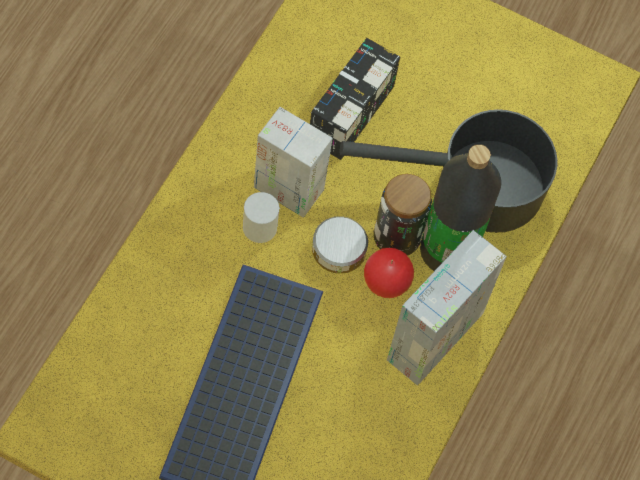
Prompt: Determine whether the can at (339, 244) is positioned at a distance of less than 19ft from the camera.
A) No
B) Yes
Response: B)

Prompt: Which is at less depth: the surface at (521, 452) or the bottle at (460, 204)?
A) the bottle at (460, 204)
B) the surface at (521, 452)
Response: A)

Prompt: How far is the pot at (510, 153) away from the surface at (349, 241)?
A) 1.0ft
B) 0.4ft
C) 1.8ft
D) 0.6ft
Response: A)

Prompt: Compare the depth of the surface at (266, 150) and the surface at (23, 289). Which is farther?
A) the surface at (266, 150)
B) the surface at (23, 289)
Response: B)

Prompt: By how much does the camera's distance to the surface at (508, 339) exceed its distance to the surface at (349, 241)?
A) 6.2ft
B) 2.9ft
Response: B)

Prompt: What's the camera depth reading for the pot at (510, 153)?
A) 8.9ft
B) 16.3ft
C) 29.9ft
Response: A)

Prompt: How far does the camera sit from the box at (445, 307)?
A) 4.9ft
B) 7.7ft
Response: B)

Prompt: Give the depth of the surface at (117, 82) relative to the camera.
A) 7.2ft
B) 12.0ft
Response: B)

